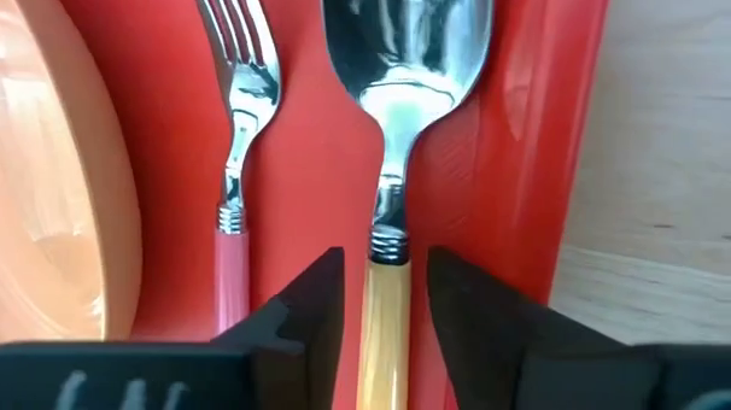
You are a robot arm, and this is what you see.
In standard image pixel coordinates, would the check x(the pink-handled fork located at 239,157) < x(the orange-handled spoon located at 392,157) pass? Yes.
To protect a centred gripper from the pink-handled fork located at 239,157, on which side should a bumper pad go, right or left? Left.
